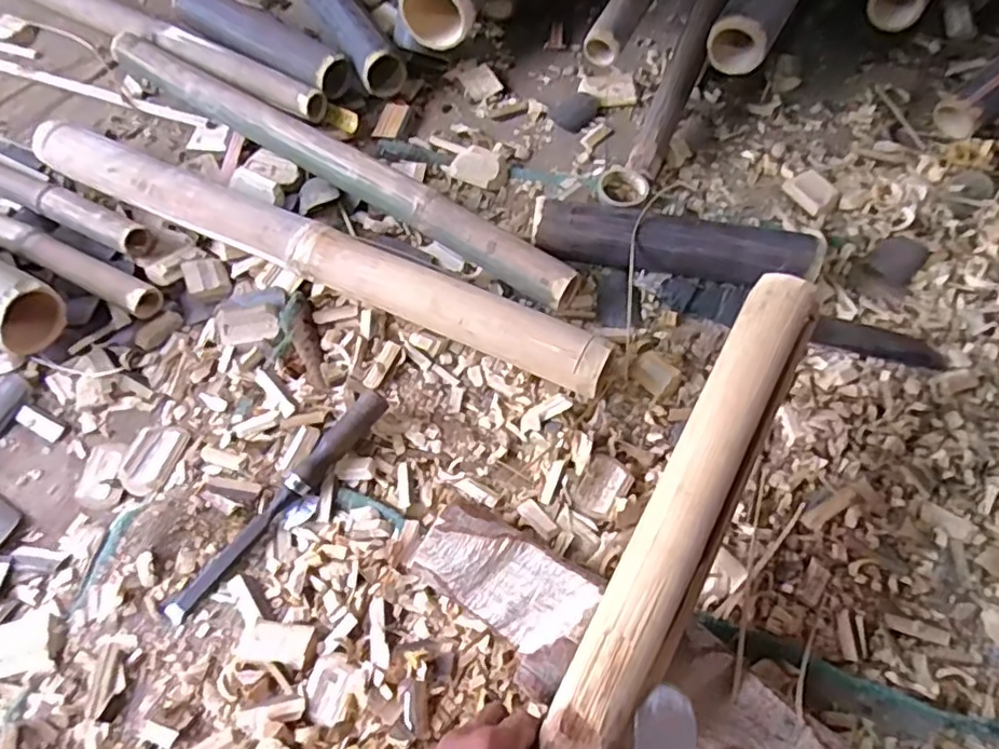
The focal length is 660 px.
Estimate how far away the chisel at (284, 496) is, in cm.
56.1
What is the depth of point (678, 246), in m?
0.614
